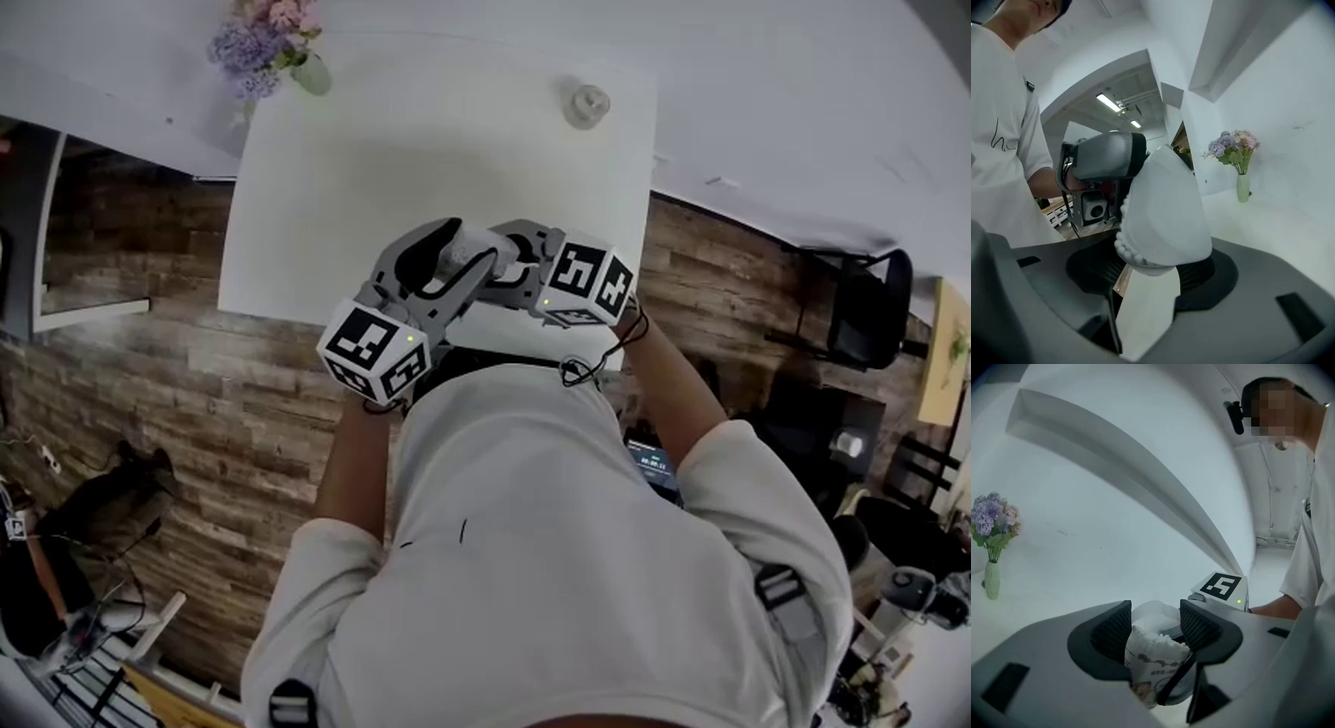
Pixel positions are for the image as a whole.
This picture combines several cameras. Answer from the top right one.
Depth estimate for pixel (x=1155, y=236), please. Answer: 5.7 centimetres.
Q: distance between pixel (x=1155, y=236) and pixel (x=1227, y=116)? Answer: 79.3 centimetres.
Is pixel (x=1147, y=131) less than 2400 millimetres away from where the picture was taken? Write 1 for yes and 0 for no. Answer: 0
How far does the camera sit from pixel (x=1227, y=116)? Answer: 52.8 centimetres.
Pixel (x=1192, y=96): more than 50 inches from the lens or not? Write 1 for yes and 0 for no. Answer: 0
